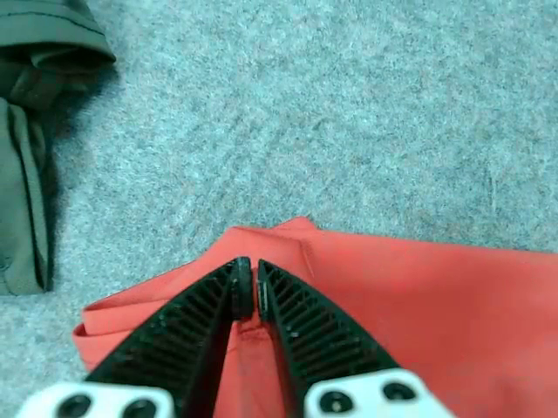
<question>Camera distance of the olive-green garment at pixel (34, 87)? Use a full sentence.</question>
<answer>The estimated depth of the olive-green garment at pixel (34, 87) from the camera is 16.6cm.</answer>
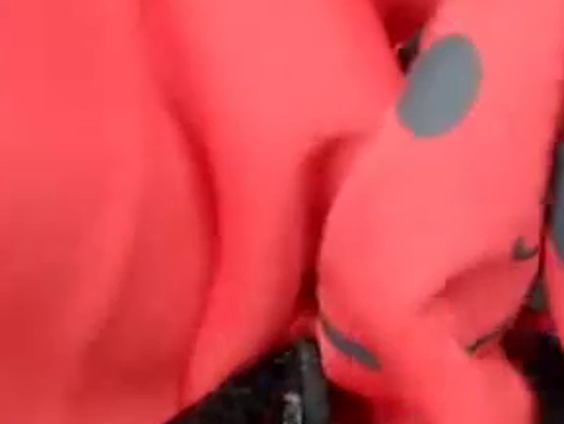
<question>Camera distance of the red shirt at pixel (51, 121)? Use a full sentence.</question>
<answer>The estimated depth of the red shirt at pixel (51, 121) from the camera is 14.2cm.</answer>
